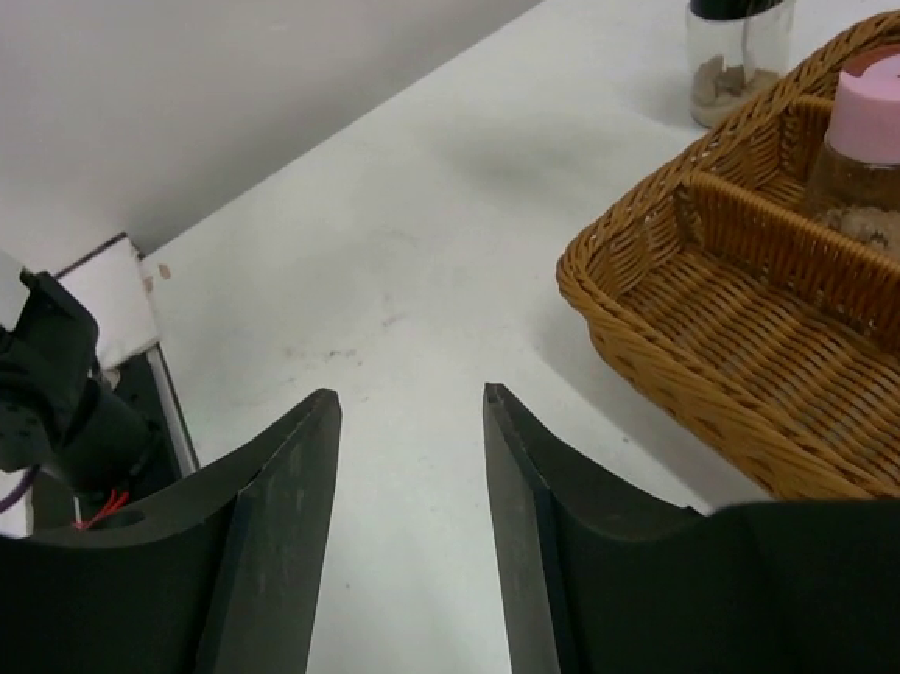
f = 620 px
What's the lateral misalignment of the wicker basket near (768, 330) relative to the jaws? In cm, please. right 18
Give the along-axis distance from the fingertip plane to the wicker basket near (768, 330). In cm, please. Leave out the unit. 12
